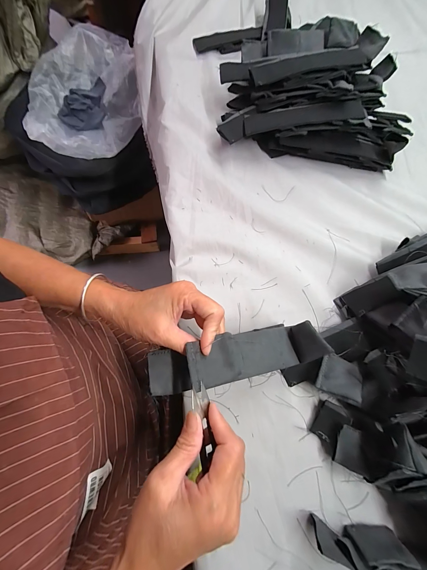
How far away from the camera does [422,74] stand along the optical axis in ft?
1.655

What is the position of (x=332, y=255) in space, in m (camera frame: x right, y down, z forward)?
(0.180, -0.045, 0.372)

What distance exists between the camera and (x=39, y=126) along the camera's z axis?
2.325 feet

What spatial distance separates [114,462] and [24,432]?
0.496ft

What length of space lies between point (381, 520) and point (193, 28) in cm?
87.4

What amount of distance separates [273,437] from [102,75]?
1035mm

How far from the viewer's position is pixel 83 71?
75.5 centimetres

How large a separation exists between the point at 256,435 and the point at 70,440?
8.18 inches

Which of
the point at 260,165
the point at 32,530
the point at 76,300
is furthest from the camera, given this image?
the point at 260,165

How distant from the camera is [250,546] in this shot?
271 millimetres

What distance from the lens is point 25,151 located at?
0.730 metres

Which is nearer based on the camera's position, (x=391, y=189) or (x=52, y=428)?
(x=52, y=428)

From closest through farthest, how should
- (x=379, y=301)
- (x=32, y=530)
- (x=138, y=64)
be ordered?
(x=32, y=530)
(x=379, y=301)
(x=138, y=64)

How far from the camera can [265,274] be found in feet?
1.194

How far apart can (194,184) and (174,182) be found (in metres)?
0.034

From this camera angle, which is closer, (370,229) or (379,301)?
(379,301)

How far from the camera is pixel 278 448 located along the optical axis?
0.299 meters

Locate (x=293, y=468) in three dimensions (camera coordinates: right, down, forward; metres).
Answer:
(0.097, 0.220, 0.294)

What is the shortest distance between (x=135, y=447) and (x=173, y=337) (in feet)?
0.636

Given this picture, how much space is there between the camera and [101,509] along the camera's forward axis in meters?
0.274

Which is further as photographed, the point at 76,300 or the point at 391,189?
the point at 391,189

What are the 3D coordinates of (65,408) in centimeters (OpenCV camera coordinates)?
(-12.3, 10.3, 20.4)

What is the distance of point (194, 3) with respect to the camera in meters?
0.545
